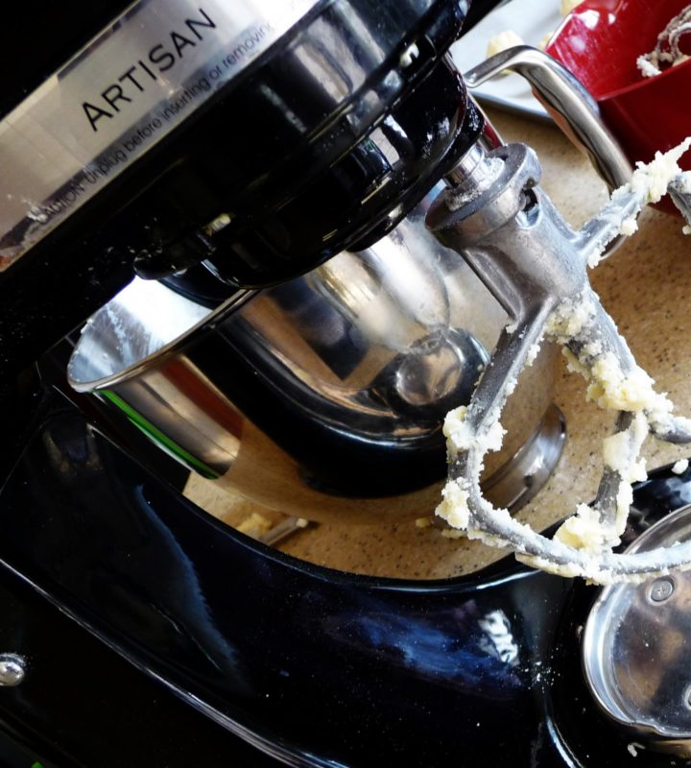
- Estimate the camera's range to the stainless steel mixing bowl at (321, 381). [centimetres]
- 54.9 cm.
